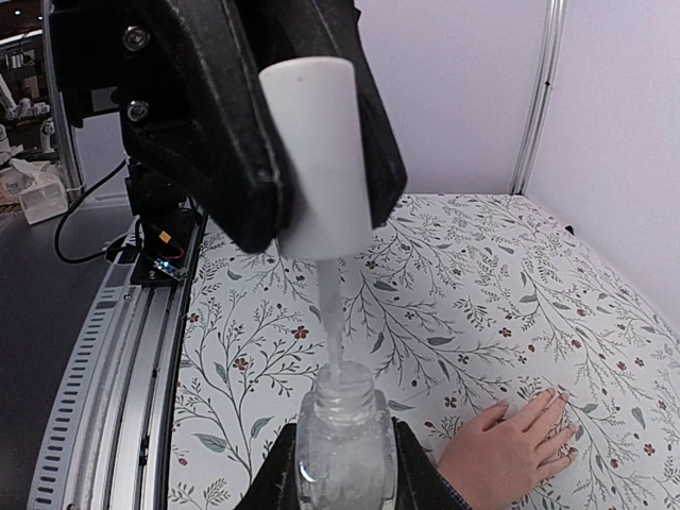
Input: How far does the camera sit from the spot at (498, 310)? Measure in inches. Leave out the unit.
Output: 17.4
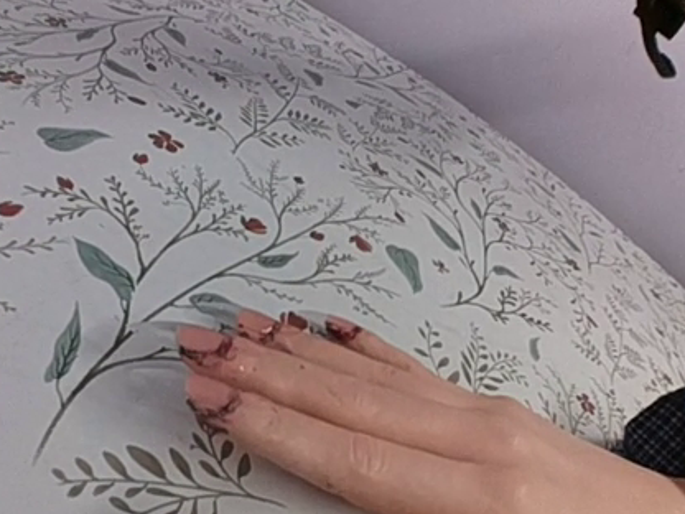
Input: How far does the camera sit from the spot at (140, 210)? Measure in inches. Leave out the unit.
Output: 7.6
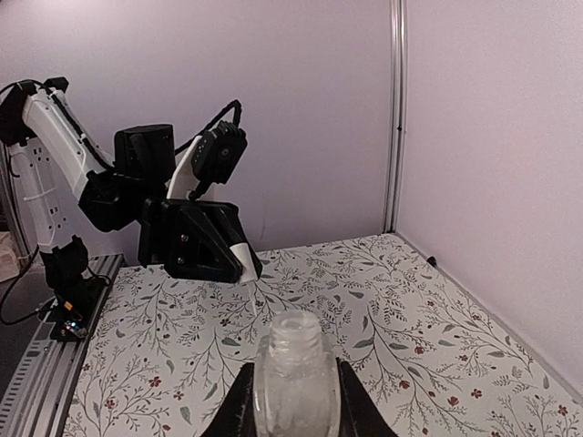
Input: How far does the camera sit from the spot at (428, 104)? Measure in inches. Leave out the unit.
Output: 25.0
